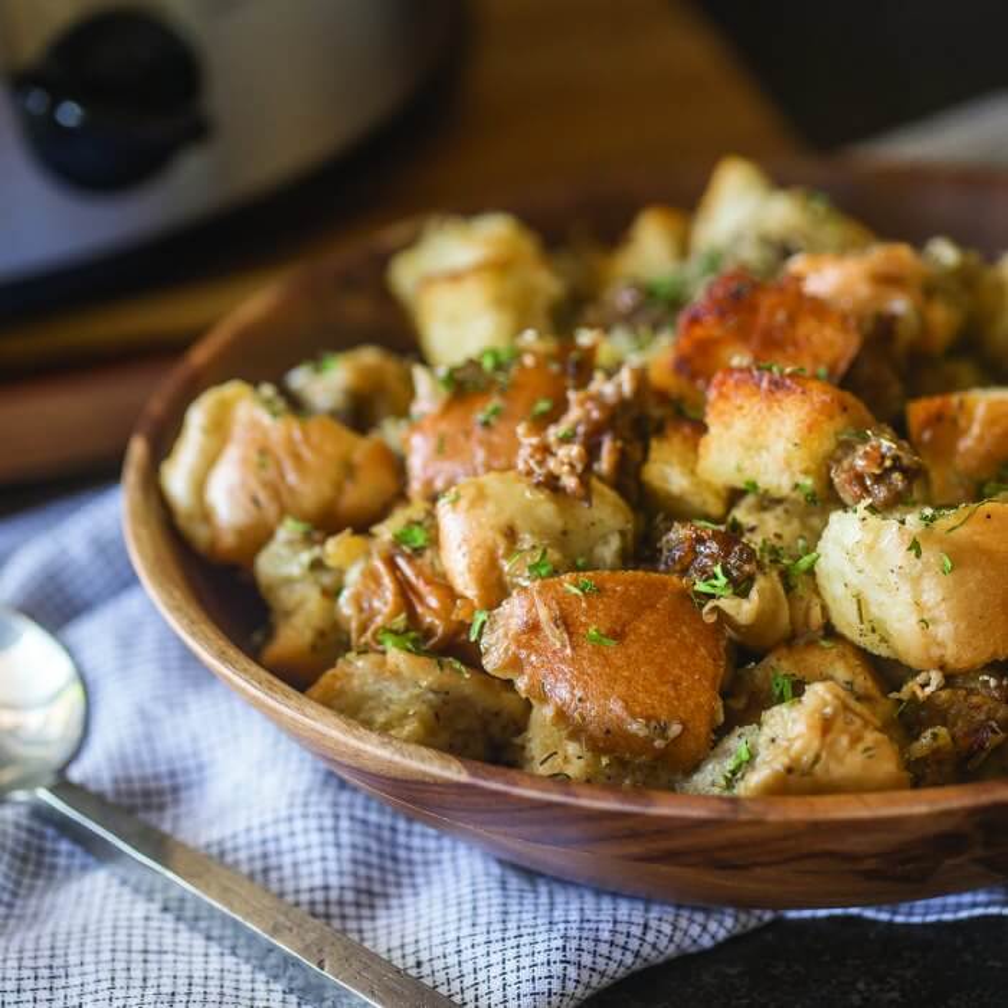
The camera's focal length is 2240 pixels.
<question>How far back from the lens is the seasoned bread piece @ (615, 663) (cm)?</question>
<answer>Roughly 36.9 centimetres from the viewpoint.</answer>
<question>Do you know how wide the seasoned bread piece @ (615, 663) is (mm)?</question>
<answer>I'd estimate 40 millimetres.</answer>
